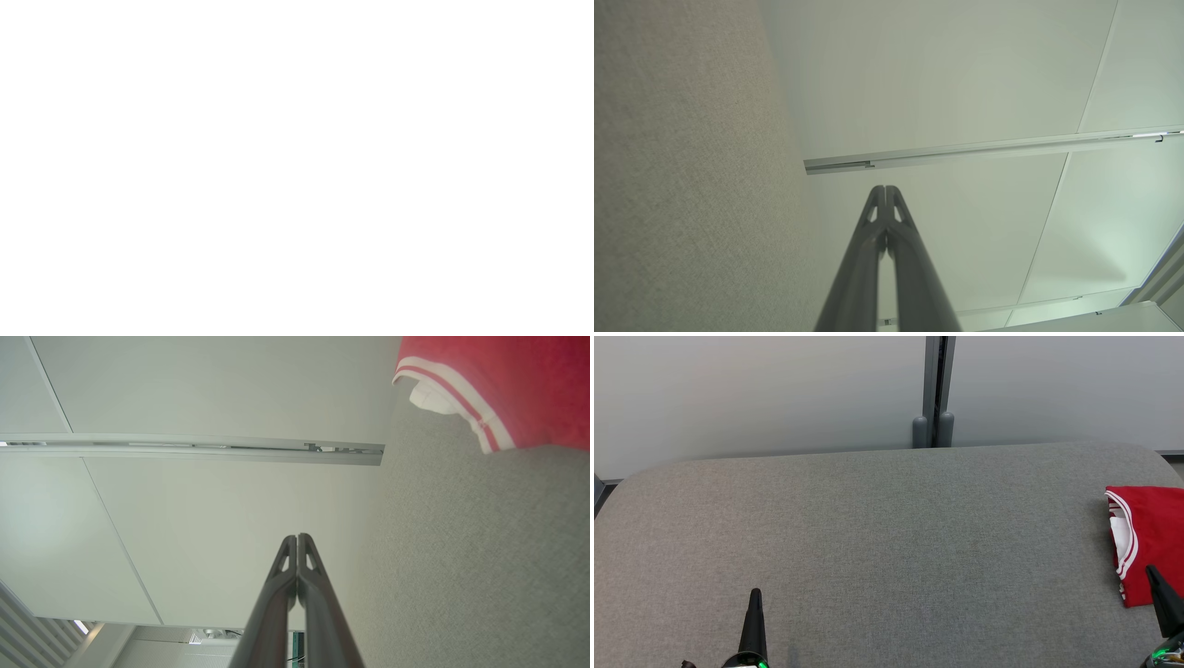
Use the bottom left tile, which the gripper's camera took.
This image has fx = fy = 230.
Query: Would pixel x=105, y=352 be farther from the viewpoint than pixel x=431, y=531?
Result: yes
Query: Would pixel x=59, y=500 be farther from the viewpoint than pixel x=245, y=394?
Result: yes
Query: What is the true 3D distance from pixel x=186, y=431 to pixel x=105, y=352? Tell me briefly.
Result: Around 248 mm.
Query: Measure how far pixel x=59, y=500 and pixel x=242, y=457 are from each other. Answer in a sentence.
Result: It comes to 636 mm.
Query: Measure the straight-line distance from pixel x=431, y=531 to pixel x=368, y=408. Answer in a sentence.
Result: It comes to 542 mm.
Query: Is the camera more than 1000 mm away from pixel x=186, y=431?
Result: no
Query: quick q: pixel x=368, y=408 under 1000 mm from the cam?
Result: yes
